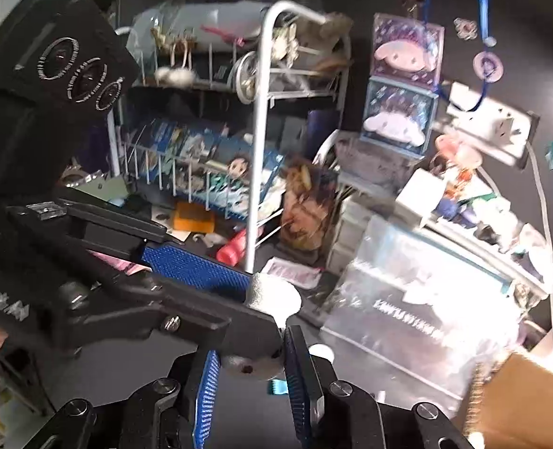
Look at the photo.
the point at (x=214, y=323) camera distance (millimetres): 90
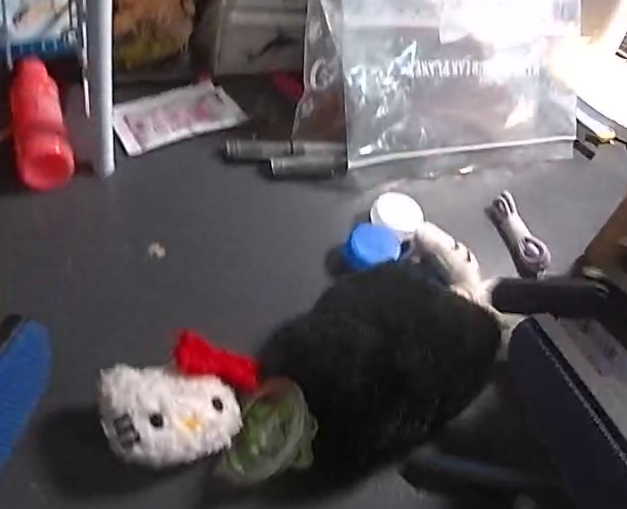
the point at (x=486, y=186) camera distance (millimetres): 373
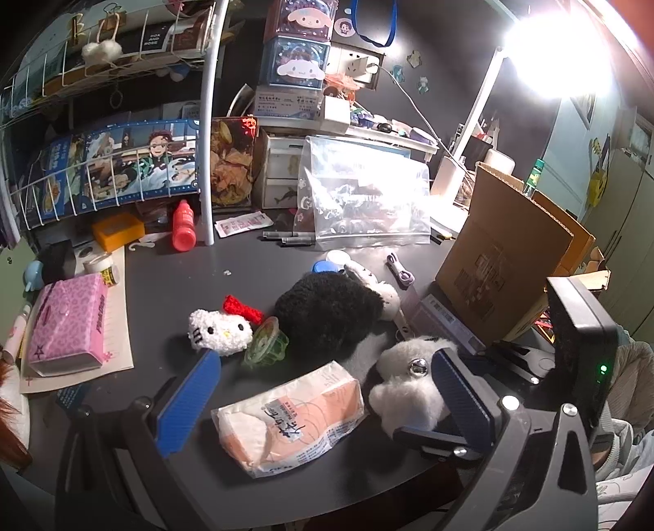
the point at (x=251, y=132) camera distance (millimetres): 311
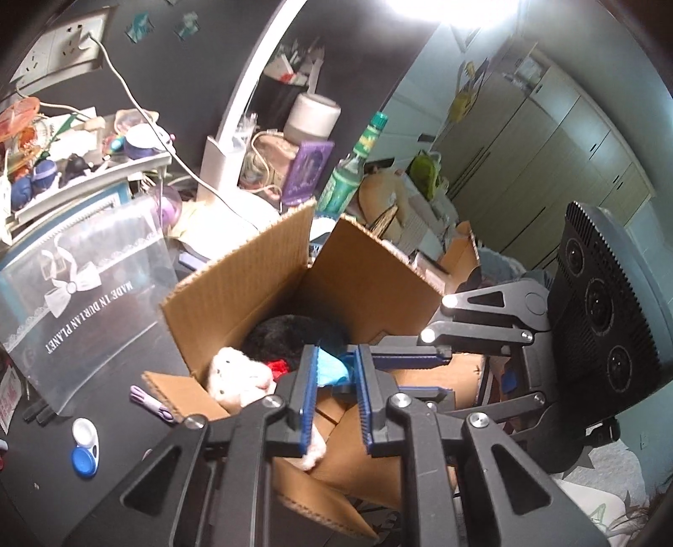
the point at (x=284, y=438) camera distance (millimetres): 67
